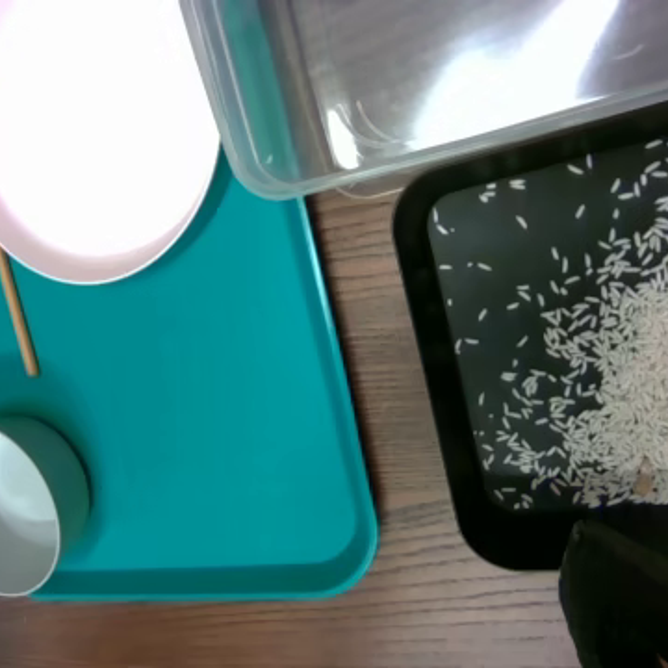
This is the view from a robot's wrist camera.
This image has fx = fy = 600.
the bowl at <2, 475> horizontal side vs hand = left
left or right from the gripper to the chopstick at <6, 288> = left
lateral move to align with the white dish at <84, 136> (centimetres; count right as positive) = -11.2
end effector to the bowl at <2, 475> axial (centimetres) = 27.9
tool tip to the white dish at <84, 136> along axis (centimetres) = 29.8
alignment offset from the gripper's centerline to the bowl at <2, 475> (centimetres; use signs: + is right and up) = [-19.6, -20.5]
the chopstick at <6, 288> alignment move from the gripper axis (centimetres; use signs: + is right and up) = [-17.8, -6.9]
